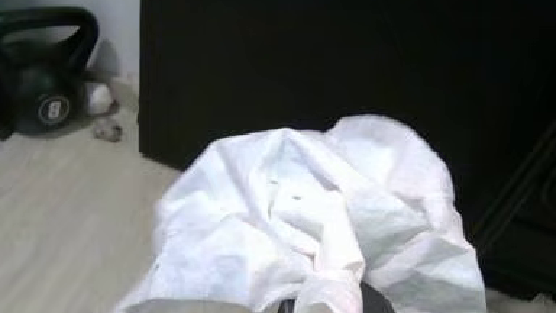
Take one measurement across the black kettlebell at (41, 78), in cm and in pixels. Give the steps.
True size ≈ 23.3 cm
Edge pixels: (41, 7), (41, 132)
Size in pixels = 132 − 7 = 125 px
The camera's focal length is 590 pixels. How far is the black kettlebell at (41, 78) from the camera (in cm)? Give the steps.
Depth = focal length × true size / size in pixels = 590 × 23.3 / 125 = 110.0 cm
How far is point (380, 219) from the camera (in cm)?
11.2
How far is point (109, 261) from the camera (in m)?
0.980
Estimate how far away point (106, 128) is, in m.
1.157
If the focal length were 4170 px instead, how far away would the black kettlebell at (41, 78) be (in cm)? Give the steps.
Depth = focal length × true size / size in pixels = 4170 × 23.3 / 125 = 777.3 cm
